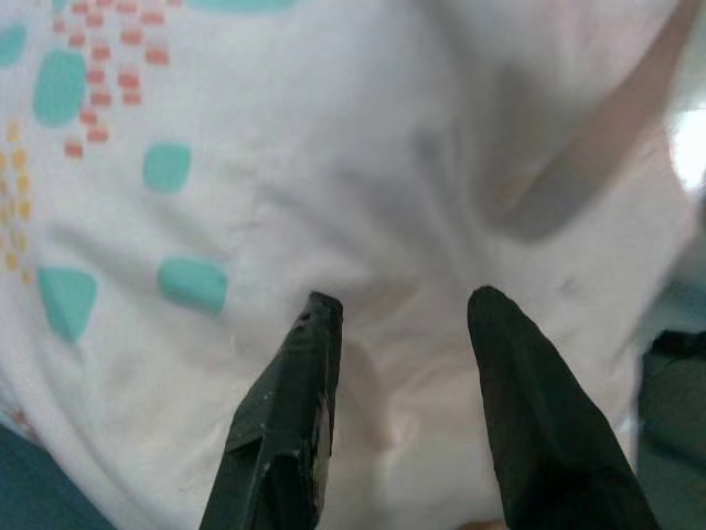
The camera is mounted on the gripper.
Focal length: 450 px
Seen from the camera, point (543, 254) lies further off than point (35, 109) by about 0.03 metres.
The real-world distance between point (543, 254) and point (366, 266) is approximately 0.09 metres.
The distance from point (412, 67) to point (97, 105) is 0.09 metres.
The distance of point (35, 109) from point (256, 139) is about 0.08 metres.
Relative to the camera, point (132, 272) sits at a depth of 0.13 metres.
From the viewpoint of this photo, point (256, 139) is 0.12 metres away.
